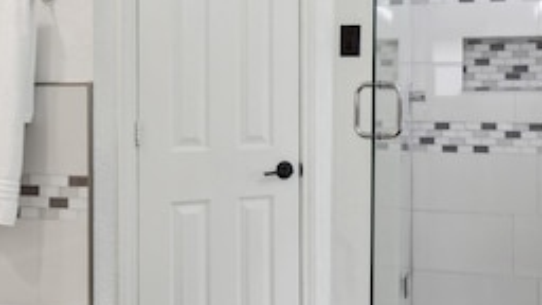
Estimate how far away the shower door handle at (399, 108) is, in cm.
202.5
